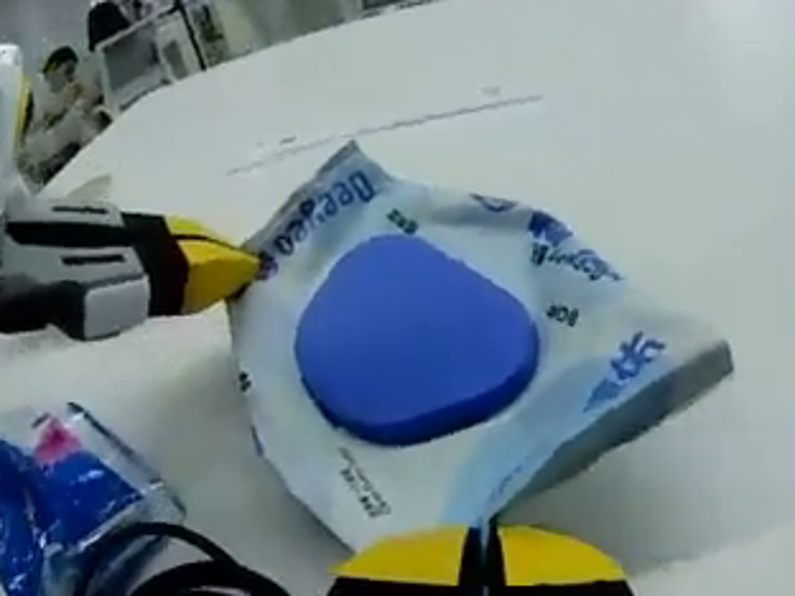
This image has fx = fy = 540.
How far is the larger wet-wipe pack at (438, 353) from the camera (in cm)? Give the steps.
Physical size: about 12.9 cm
Edge pixels: (297, 496), (567, 225)
Apparent size = sqrt((567 - 297)^2 + (496 - 225)^2) = 383 px
Depth = focal length * physical size / apparent size = 540 * 12.9 / 383 = 18.2 cm
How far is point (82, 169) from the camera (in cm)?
64.2
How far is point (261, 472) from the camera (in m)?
0.201
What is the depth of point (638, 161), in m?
0.328
